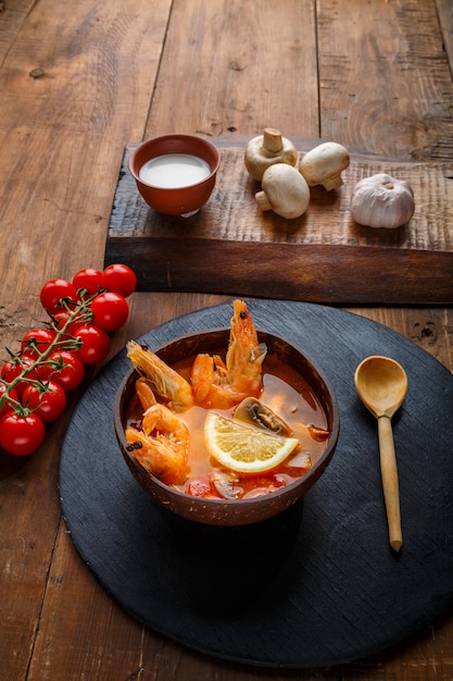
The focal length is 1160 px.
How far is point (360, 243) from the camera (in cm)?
93.3
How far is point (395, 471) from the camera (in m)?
0.745
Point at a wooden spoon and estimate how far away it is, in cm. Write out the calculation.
Pixel: (382, 406)
Edge pixels: (378, 356), (398, 549)
Apparent span = √((398 - 378)² + (549 - 356)²) = 194 px
True span ≈ 13.3 cm
Distance = focal length × true span / apparent span = 1160 × 13.3 / 194 = 79.5 cm
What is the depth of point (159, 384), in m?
0.720
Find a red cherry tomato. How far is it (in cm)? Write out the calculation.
Pixel: (45, 400)
Edge pixels: (24, 391), (64, 408)
Apparent span = √((64 - 24)² + (408 - 391)²) = 43 px
True span ≈ 3.0 cm
Distance = focal length × true span / apparent span = 1160 × 3.0 / 43 = 80.9 cm
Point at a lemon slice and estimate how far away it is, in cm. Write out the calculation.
Pixel: (244, 445)
Edge pixels: (204, 434), (287, 456)
Apparent span = √((287 - 204)² + (456 - 434)²) = 86 px
True span ≈ 5.1 cm
Distance = focal length × true span / apparent span = 1160 × 5.1 / 86 = 68.8 cm
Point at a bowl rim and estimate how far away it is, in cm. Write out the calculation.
Pixel: (249, 500)
Edge pixels: (114, 422), (338, 435)
Apparent span = √((338 - 114)² + (435 - 422)²) = 224 px
True span ≈ 13.1 cm
Distance = focal length × true span / apparent span = 1160 × 13.1 / 224 = 67.8 cm
